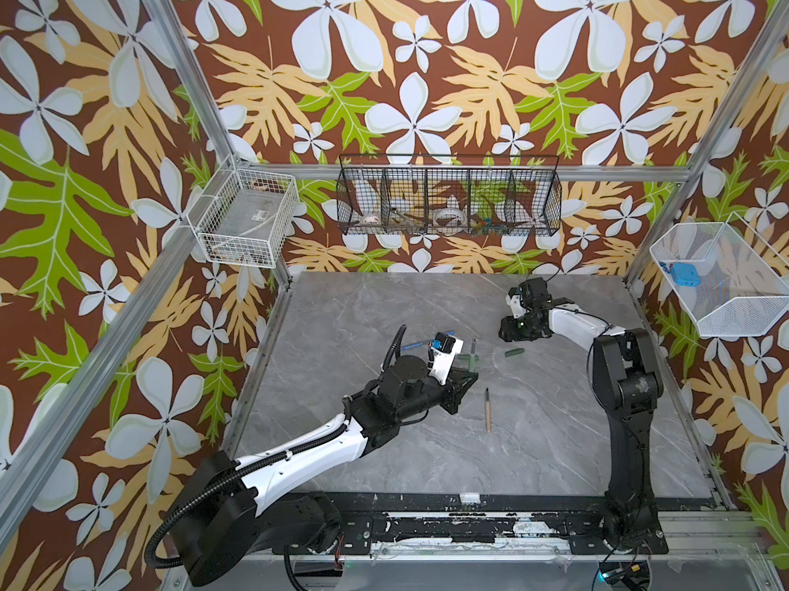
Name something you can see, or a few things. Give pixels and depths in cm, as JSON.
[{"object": "black base rail", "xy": [376, 524], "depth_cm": 77.2}, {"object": "white mesh basket", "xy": [732, 282], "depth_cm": 82.4}, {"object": "black wire basket", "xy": [386, 194], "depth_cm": 98.6}, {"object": "blue object in basket", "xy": [686, 274], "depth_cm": 87.2}, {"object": "white wire basket", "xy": [244, 217], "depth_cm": 87.4}]
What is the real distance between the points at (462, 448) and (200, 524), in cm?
56.5
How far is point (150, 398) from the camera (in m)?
0.677
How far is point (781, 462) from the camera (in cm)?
69.8
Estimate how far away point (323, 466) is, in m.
0.518
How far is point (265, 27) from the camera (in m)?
0.724
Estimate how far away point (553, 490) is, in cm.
81.0
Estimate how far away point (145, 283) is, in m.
0.652
